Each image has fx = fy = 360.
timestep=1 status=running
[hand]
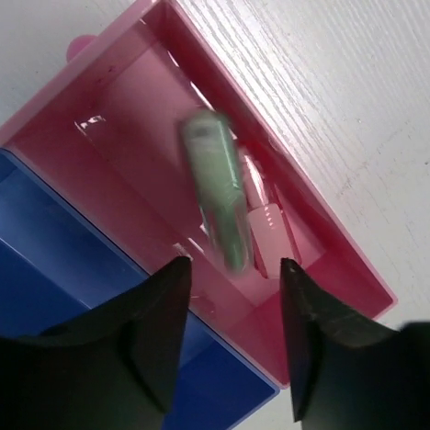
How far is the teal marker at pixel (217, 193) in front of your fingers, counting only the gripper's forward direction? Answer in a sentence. It's 4.6 centimetres.
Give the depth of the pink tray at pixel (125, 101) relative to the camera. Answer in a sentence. The pink tray at pixel (125, 101) sits about 18.5 centimetres away.
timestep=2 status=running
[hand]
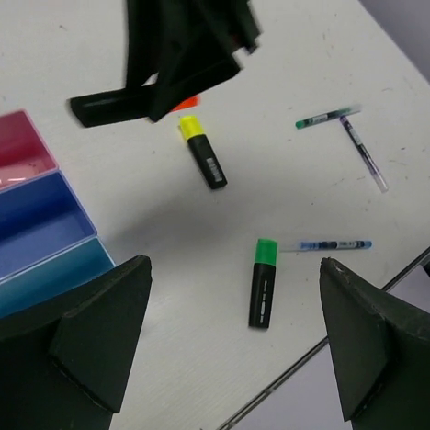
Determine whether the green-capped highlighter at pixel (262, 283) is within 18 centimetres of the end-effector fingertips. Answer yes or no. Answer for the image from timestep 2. No
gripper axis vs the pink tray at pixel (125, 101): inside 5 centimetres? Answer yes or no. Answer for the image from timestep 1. No
